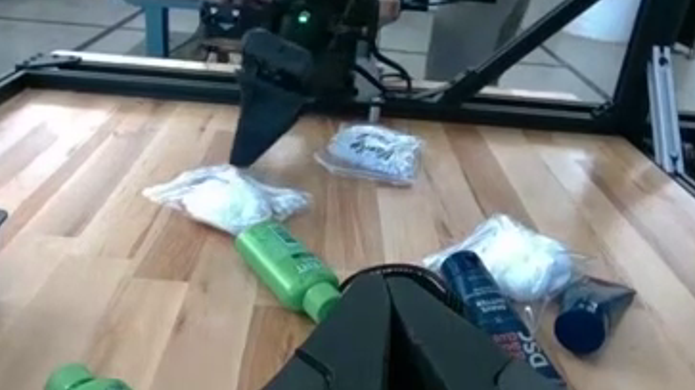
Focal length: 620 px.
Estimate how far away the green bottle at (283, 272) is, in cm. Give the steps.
Real size ≈ 3.3 cm
Edges: (270, 288), (305, 249)
Apparent size = √((305 - 270)² + (288 - 249)²) = 52 px
Depth = focal length × real size / apparent size = 620 × 3.3 / 52 = 39.3 cm
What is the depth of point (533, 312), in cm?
40.3
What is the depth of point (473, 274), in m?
0.399
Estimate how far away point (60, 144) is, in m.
0.598
